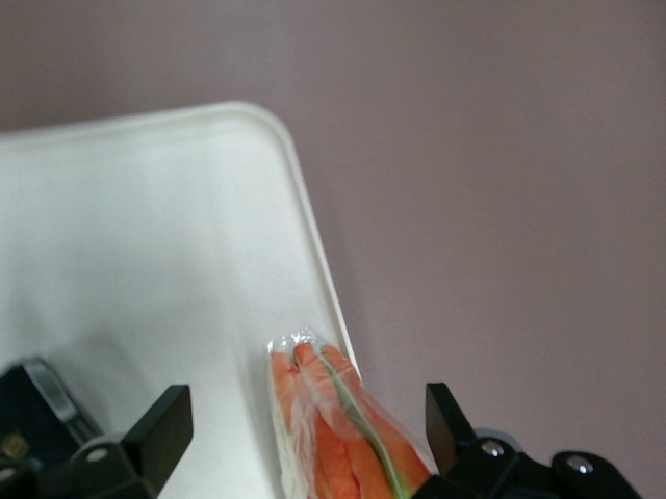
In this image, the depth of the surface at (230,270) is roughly 241 mm.
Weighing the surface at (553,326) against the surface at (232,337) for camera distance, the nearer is the surface at (232,337).
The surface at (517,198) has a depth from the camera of 304 mm.
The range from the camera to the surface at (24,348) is 209 mm.
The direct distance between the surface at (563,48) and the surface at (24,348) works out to 446 mm.
